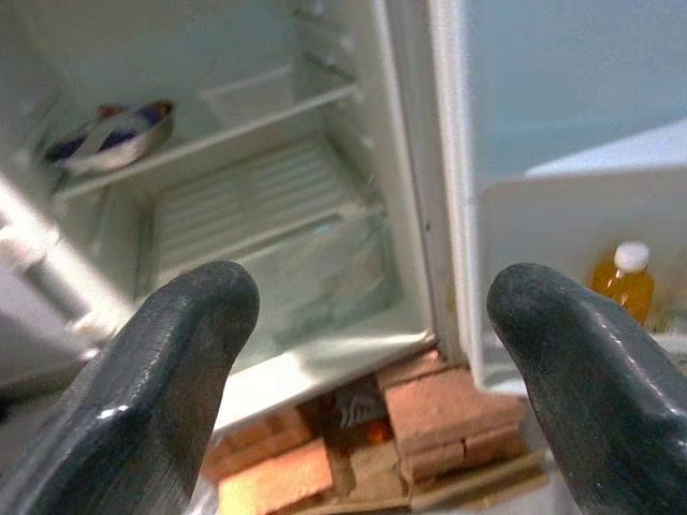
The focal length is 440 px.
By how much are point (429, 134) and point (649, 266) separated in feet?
0.897

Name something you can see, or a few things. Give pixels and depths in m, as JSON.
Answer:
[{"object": "bricks", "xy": [444, 414], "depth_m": 0.695}]

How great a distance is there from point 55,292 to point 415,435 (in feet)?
1.758

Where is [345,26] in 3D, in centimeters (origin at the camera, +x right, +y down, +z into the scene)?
(-0.1, -26.9, 50.6)

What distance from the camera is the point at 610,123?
15.42 inches

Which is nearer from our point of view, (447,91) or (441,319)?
(447,91)

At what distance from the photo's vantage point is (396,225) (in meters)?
0.651

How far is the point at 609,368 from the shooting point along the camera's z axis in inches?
2.49

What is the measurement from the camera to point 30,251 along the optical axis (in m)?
0.439

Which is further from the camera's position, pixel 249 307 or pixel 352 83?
pixel 352 83

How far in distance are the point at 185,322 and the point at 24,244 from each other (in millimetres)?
470

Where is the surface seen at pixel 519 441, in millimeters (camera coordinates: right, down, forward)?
(303, 323, 759)

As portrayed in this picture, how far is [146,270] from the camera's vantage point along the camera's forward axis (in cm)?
64.4

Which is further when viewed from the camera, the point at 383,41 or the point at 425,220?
the point at 425,220

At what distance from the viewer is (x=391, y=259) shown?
72.7cm

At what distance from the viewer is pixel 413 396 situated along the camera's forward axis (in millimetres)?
727

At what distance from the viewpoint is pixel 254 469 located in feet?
2.722

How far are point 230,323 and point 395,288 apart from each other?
0.698 metres
